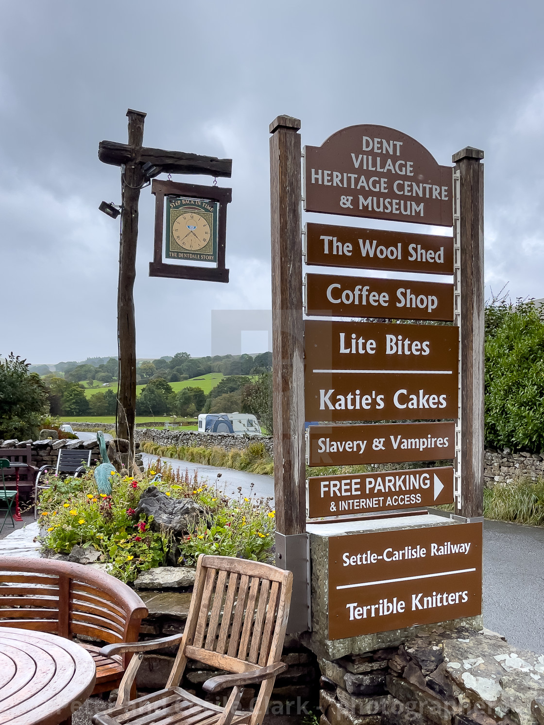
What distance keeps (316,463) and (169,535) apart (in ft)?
5.60

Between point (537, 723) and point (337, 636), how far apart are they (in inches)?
38.2

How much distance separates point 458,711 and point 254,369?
58.5 ft

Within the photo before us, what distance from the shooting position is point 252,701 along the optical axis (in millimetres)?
3277

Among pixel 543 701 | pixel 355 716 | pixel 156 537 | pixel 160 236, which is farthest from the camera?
pixel 160 236

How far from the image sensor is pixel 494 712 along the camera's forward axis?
2.41 m

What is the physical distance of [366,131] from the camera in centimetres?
319

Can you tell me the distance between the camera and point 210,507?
15.6 feet

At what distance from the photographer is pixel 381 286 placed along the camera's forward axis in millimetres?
3229

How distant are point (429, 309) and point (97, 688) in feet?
8.37

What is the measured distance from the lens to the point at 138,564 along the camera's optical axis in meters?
4.00

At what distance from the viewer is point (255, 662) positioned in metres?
2.54

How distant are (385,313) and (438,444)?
81cm

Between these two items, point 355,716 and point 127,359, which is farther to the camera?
point 127,359

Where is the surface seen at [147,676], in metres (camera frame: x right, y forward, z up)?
(-0.72, 3.37, -1.82)

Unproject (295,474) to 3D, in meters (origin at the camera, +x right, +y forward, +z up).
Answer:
(0.12, 2.98, -0.57)

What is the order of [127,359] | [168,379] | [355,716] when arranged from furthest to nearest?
[168,379], [127,359], [355,716]

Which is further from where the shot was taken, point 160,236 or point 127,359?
point 127,359

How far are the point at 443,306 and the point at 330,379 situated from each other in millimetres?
853

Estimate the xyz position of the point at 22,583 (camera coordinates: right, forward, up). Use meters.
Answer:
(-1.34, 3.12, -1.18)

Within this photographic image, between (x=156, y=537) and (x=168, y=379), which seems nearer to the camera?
(x=156, y=537)

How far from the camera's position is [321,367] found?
3057 millimetres

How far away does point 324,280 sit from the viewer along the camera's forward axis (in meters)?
3.08
